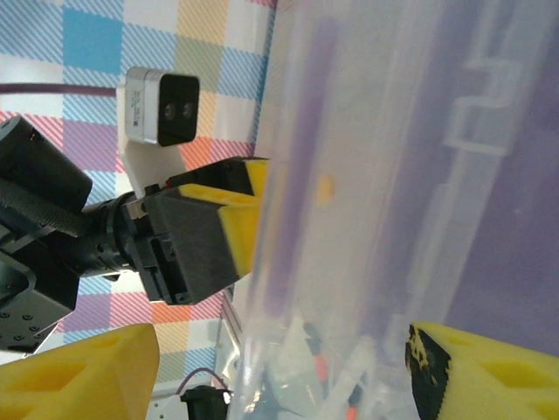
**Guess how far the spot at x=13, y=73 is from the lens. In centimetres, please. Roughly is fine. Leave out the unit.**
54

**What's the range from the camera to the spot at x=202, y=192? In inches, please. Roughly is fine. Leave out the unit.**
7

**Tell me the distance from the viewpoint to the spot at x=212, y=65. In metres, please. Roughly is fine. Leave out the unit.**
0.64

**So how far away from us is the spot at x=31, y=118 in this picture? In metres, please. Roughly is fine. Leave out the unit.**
0.57

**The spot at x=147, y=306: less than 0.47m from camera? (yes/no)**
No

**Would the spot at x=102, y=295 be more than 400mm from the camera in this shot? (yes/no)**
Yes

